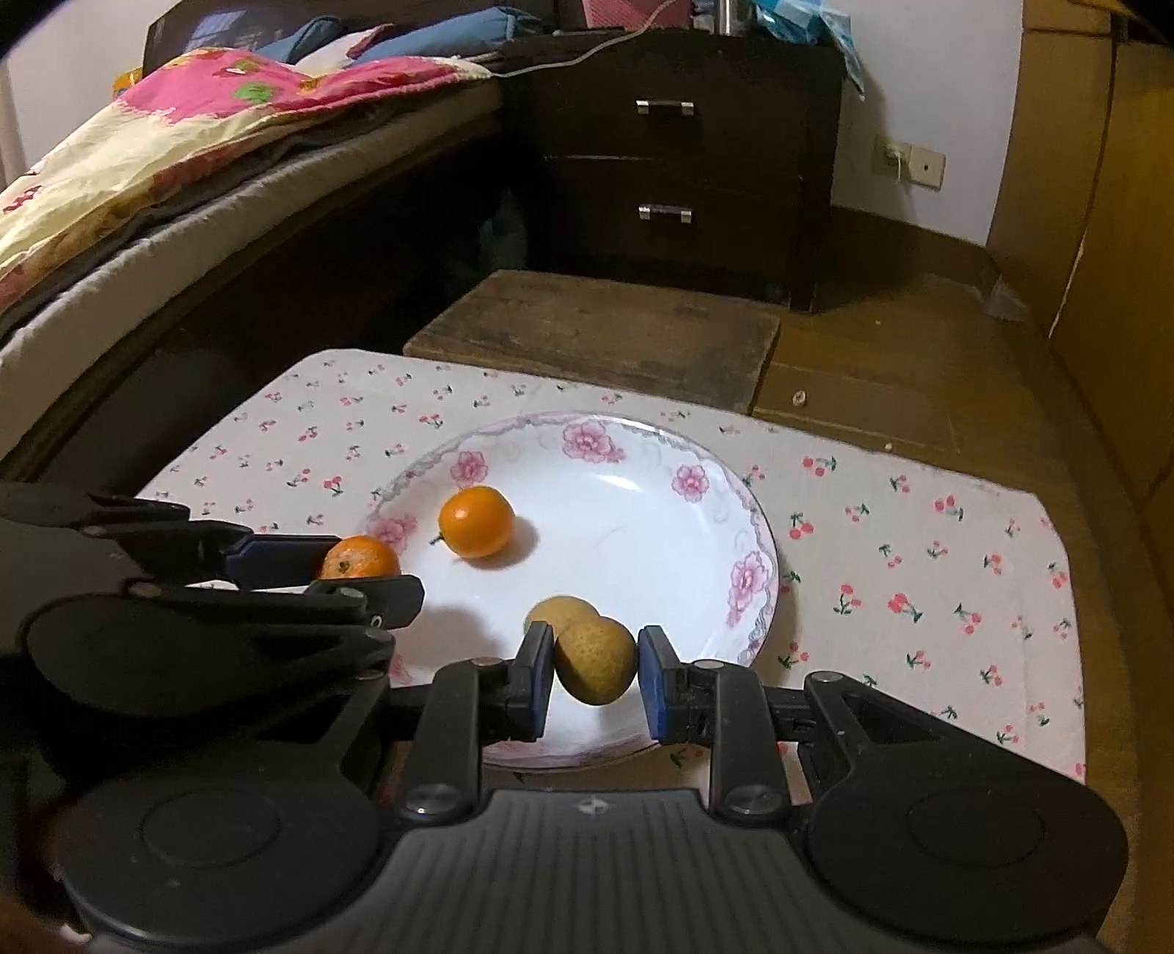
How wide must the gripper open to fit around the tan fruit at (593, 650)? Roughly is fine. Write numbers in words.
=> One inch.
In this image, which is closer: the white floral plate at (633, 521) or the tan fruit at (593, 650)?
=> The tan fruit.
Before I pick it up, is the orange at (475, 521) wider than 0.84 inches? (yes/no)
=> Yes.
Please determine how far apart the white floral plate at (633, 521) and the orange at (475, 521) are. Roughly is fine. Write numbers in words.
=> Three inches.
